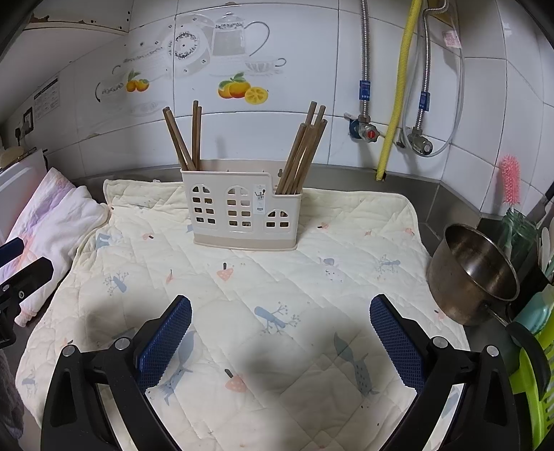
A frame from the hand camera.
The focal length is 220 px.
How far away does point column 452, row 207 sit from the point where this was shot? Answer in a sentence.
It's roughly 41 cm from the lens.
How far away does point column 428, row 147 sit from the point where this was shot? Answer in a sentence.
It's roughly 35 cm from the lens.
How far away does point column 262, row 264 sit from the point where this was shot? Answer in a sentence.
It's roughly 36 cm from the lens.
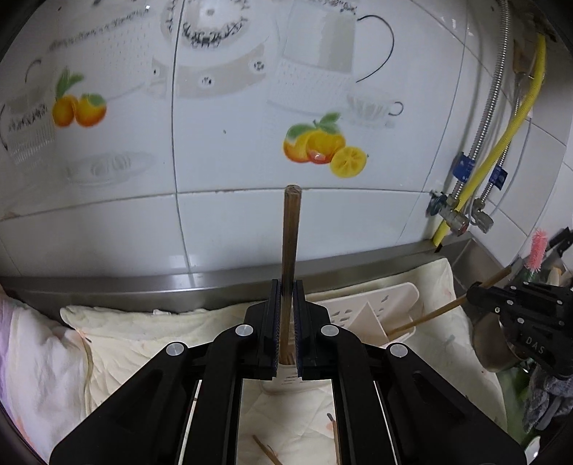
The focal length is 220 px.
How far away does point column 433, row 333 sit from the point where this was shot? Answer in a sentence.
It's roughly 34 cm from the lens.
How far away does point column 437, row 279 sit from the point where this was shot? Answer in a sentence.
It's roughly 43 cm from the lens.
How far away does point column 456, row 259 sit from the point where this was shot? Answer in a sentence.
It's roughly 49 cm from the lens.
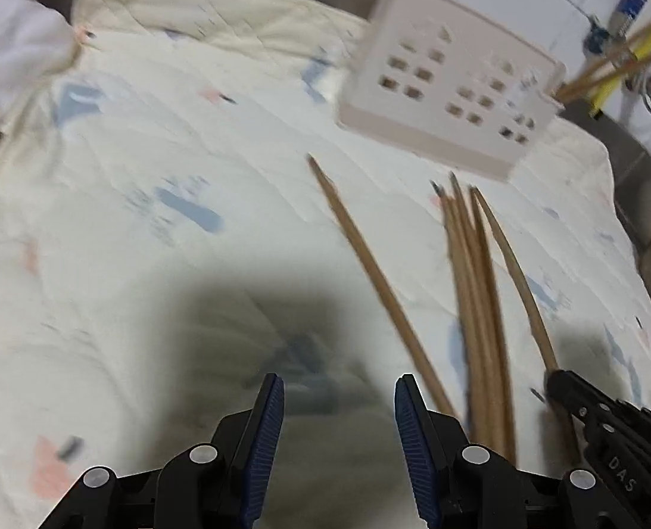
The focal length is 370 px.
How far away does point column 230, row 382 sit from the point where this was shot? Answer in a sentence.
It's roughly 15 cm from the lens.
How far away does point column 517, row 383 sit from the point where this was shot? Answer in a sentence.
It's roughly 20 cm from the lens.
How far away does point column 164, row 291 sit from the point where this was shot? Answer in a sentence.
It's roughly 17 cm from the lens.
